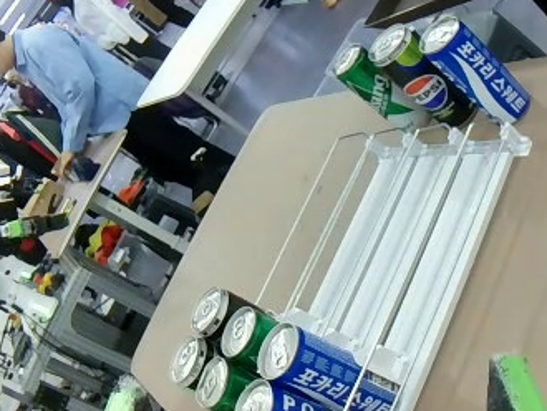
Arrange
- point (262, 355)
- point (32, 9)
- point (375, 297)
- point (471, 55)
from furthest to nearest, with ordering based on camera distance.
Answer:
point (32, 9) > point (375, 297) > point (471, 55) > point (262, 355)

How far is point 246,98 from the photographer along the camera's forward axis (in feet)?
13.369

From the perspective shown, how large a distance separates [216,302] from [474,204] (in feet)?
0.925

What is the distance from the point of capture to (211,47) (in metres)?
2.072

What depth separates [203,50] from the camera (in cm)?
210.7

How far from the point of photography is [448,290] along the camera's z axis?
0.557 m

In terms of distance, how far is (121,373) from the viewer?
2.717 meters

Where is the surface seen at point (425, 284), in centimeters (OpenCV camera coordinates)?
(15.1, 7.9, 59.1)

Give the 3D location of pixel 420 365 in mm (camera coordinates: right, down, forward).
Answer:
(134, 149, 537)

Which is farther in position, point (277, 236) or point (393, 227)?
point (277, 236)

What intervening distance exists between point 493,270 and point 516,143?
13.7 cm

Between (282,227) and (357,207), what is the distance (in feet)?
0.541

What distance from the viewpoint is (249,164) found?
114.3 cm

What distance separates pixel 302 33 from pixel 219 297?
3.523 m

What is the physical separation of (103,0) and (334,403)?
3896 millimetres

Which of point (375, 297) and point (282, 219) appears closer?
point (375, 297)

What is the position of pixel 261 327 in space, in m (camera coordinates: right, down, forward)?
(-0.013, 0.111, 0.546)

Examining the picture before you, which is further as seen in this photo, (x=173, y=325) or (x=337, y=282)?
(x=173, y=325)

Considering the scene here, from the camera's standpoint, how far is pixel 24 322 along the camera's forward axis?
2544mm

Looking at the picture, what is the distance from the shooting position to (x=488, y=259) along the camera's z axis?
548mm

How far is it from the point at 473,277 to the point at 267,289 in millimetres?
359

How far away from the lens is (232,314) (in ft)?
1.966

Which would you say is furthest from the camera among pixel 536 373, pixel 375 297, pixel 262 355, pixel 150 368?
pixel 150 368
